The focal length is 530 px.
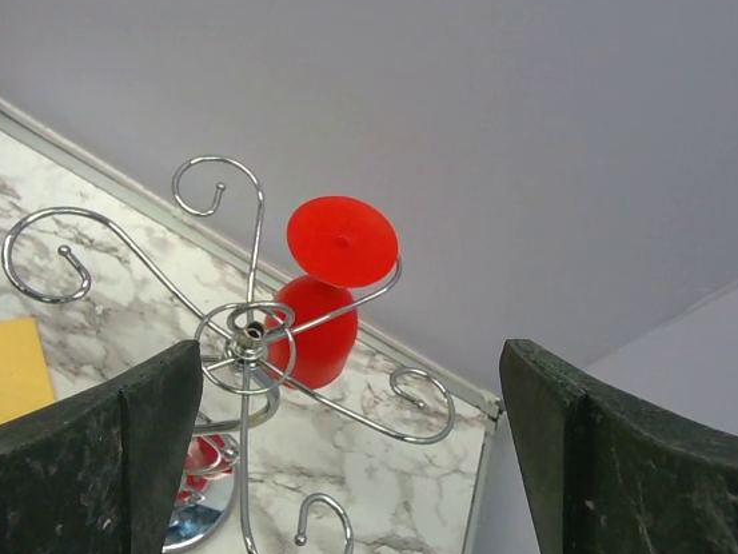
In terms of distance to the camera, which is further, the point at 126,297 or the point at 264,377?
the point at 126,297

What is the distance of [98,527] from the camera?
0.295ft

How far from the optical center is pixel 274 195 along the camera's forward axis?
649 mm

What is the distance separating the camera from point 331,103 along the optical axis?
540 millimetres

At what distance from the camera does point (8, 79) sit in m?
0.66

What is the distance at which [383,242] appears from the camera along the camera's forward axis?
1.172 feet

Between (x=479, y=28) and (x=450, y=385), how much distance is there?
0.48 metres

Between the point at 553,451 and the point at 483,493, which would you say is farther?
the point at 483,493

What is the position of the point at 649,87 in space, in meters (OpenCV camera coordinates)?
(0.234, -0.158, 0.434)

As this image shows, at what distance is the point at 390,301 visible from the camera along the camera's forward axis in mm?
715

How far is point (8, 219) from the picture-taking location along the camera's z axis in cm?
60.3

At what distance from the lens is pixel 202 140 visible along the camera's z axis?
0.63 meters

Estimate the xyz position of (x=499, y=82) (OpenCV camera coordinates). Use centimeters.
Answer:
(11.8, -17.6, 47.3)

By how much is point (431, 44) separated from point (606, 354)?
0.43 metres

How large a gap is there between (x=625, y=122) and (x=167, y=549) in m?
0.57

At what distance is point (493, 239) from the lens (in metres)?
0.59

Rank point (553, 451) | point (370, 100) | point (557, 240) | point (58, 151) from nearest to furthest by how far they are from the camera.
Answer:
1. point (553, 451)
2. point (370, 100)
3. point (557, 240)
4. point (58, 151)

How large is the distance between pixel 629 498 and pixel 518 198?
1.635 ft

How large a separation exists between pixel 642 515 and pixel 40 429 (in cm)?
9.3

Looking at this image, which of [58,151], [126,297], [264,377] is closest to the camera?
[264,377]

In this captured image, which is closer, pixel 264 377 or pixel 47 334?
pixel 264 377

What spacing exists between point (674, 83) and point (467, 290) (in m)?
0.32

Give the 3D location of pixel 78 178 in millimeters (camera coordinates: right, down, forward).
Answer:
(-371, -126, 671)
